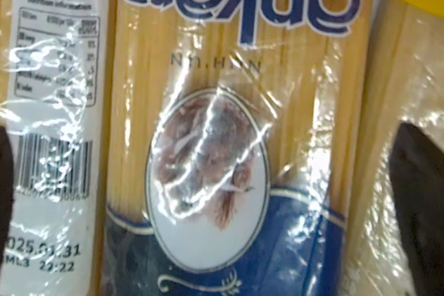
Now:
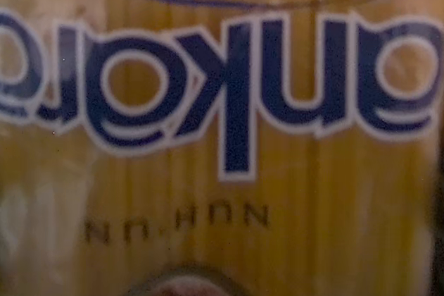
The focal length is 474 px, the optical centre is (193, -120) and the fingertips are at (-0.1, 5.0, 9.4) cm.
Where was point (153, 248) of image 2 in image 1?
[201, 73]
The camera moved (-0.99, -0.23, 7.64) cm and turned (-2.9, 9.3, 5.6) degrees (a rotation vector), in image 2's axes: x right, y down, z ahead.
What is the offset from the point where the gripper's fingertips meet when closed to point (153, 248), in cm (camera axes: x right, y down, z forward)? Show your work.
Same point in image 1: (201, 73)
Lens distortion: small
With the camera's turn undone = (201, 73) rotated by (2.9, -9.3, -5.6) degrees = (142, 49)
Disparity in y = 49 - 248 = -199 px
Pixels from centre = 49 - (-120) = 169 px
Depth = (focal length * move down - pixels from centre * move ahead) / disparity = (474 * (-0.23) - 169 * 7.64) / (-199) = (-109.02 - 1291.16) / (-199) = -1400.18 / (-199) = 7.0 cm
Right of the camera: about -0.6 cm
Down from the camera: about 5.1 cm
From the fingertips = (right, down, depth) - fingertips = (-0.6, 5.1, 7.0) - (-0.1, 5.0, 9.4) = (-0.5, 0.1, -2.4) cm
Between the fingers? maybe
